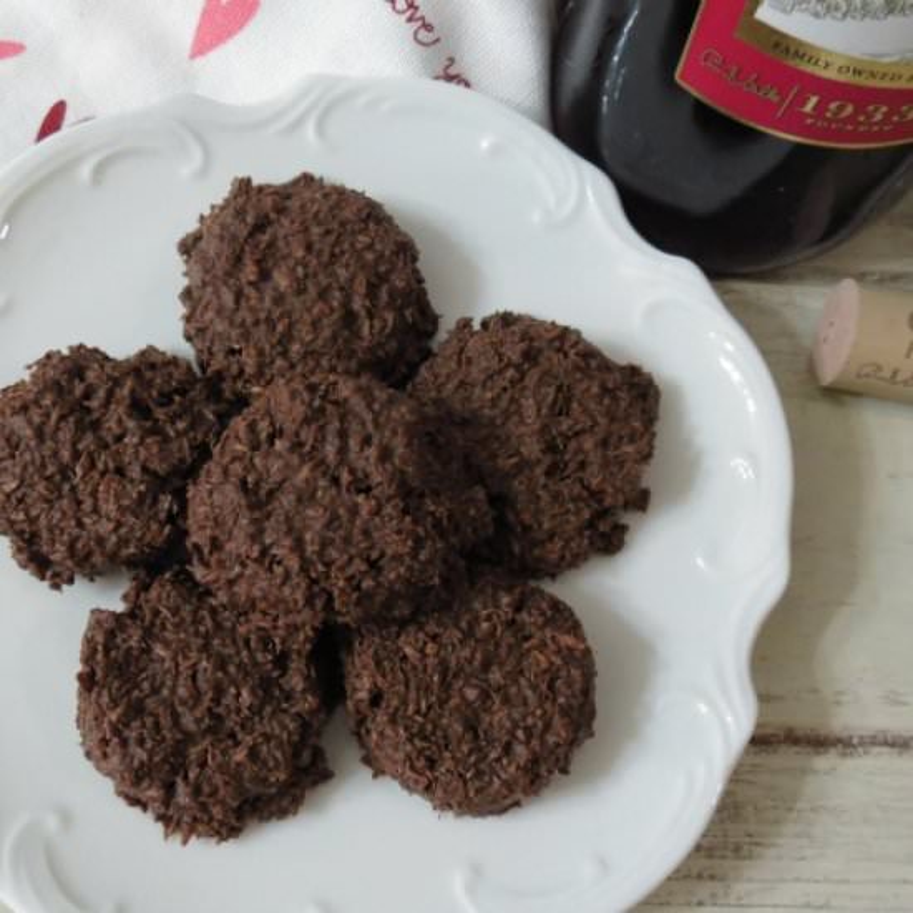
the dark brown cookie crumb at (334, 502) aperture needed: 6.1 cm
